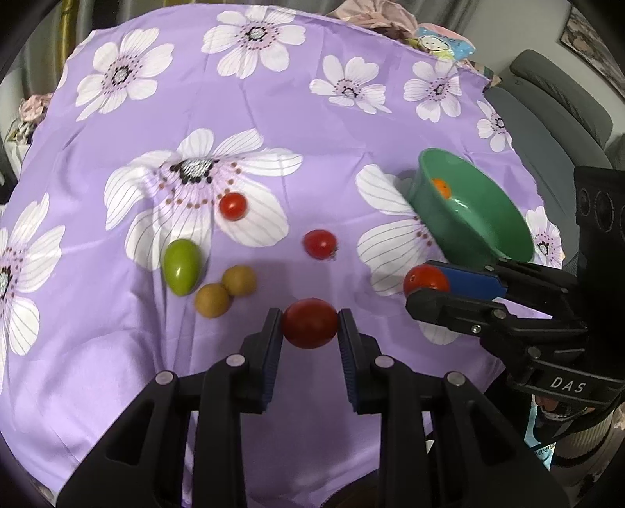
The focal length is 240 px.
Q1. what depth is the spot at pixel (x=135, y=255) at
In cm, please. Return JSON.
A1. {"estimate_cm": 14.5}

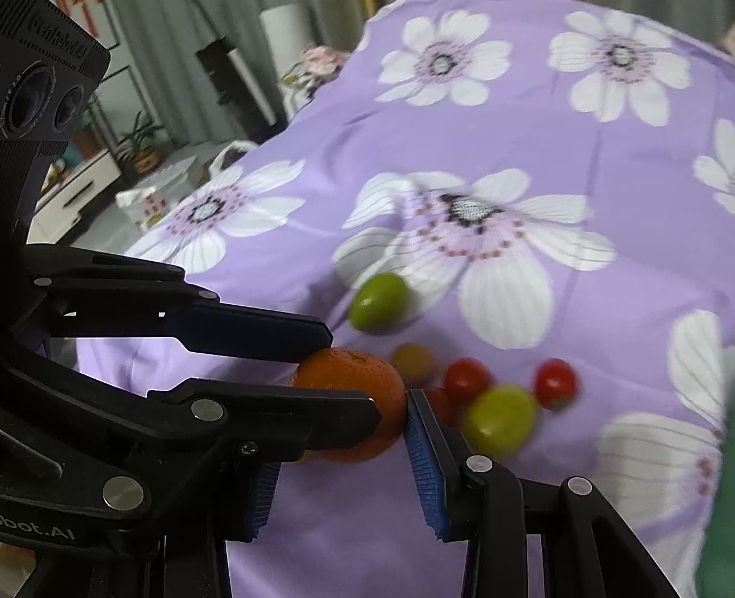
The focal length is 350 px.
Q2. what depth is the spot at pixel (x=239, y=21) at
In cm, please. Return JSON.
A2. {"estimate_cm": 98.3}

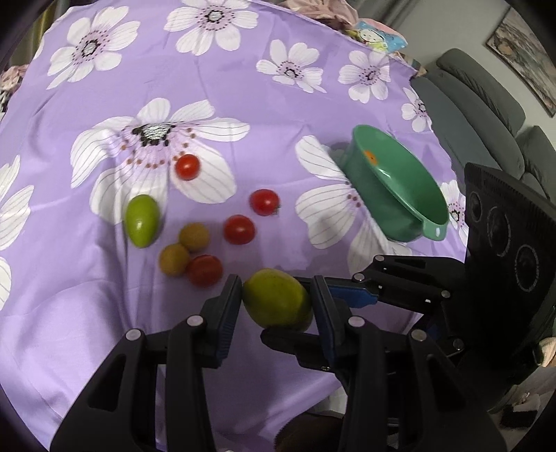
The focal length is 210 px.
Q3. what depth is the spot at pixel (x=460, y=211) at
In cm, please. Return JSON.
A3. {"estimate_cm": 54.0}

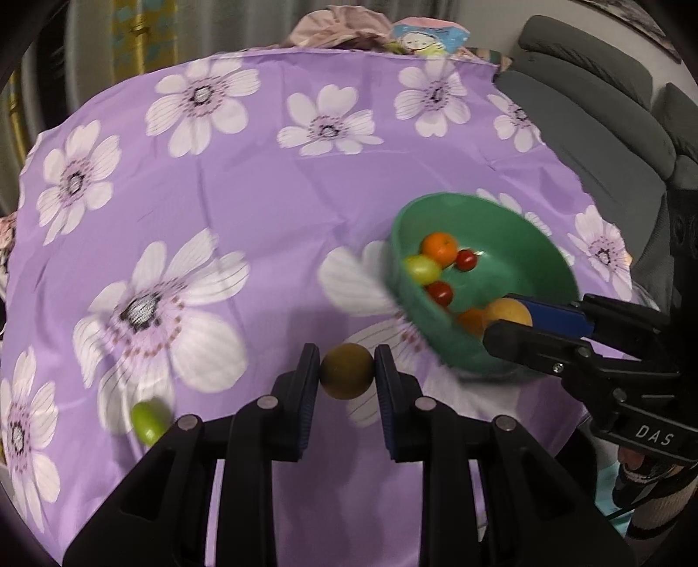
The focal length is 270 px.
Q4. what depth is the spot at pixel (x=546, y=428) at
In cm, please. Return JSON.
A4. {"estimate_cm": 15.9}

